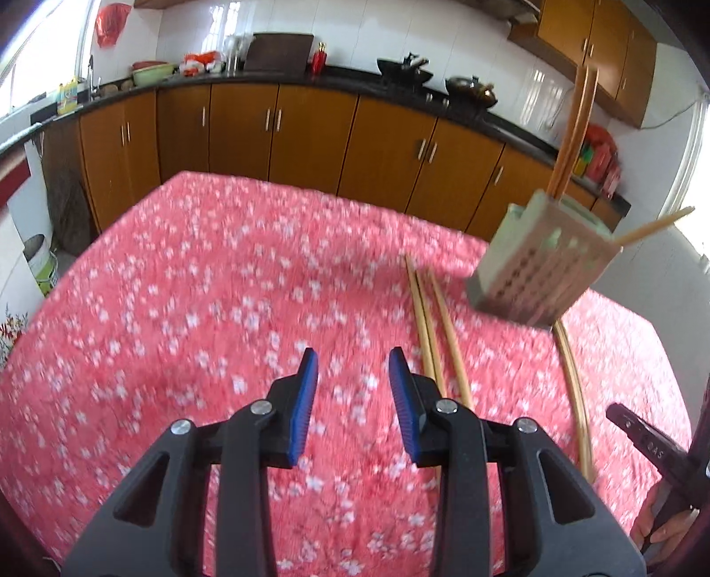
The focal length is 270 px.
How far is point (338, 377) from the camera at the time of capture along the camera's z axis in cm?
18.8

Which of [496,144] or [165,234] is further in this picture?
[496,144]

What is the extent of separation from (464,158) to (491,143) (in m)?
0.17

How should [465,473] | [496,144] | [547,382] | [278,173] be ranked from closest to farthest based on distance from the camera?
[465,473] → [547,382] → [496,144] → [278,173]

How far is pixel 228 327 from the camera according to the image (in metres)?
0.19

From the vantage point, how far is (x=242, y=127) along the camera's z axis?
3.667ft

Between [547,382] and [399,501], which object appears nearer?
[399,501]

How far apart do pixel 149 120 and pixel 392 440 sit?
5.780ft

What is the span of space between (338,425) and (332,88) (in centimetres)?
129.7

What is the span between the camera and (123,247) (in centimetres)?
21.8

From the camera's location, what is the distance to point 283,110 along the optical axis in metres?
1.06

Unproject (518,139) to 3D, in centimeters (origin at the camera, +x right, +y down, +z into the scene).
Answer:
(104.0, -95.2, 130.6)

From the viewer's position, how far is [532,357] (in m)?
0.24

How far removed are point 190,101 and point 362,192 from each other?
3.593 feet

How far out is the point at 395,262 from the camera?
29.7cm

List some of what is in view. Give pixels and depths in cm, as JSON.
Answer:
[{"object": "grey perforated utensil holder", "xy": [538, 262], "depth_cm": 21.7}, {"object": "red floral tablecloth", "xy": [199, 289], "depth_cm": 21.1}]

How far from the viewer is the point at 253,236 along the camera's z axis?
277 millimetres

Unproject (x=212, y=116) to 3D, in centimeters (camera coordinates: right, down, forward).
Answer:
(-72.8, -89.4, 105.9)
